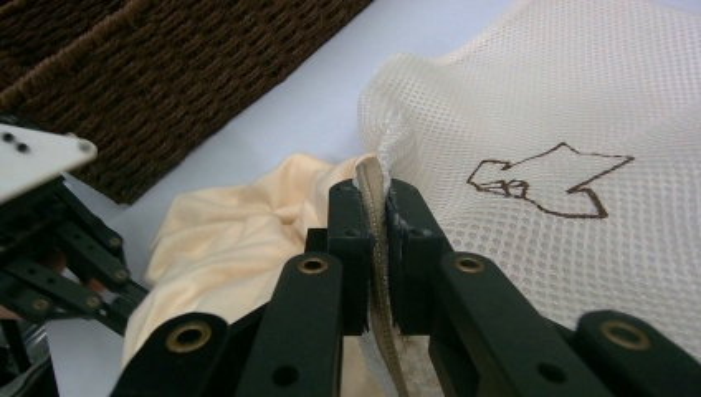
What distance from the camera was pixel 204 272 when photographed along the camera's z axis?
20.3 centimetres

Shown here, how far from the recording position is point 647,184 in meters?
0.185

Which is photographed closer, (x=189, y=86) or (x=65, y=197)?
(x=65, y=197)

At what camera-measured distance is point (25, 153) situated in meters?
0.167

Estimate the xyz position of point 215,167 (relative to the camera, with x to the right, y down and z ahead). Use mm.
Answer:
(-118, -27, 317)

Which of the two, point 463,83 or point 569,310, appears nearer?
point 569,310

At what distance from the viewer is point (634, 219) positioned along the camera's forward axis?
0.180m

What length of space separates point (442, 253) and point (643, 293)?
142 mm

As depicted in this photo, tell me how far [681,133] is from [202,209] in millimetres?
294

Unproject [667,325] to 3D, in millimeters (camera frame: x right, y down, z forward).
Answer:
(130, 52, 146)

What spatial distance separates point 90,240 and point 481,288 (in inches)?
9.31

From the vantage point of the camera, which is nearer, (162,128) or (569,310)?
(569,310)

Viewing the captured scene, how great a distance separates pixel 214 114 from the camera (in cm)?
32.7

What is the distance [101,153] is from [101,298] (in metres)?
0.135

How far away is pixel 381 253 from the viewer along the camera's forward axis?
9.3 centimetres

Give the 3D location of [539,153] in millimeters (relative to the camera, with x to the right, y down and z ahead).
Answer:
(116, -28, 219)

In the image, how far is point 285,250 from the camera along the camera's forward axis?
0.209 m

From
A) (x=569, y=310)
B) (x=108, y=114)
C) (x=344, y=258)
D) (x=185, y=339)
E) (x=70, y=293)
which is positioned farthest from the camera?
(x=108, y=114)

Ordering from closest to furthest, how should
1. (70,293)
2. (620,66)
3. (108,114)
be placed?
(70,293) → (620,66) → (108,114)

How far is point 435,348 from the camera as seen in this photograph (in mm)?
75

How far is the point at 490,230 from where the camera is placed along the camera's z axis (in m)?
0.188

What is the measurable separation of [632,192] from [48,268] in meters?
0.330

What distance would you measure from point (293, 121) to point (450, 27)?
15.9 centimetres
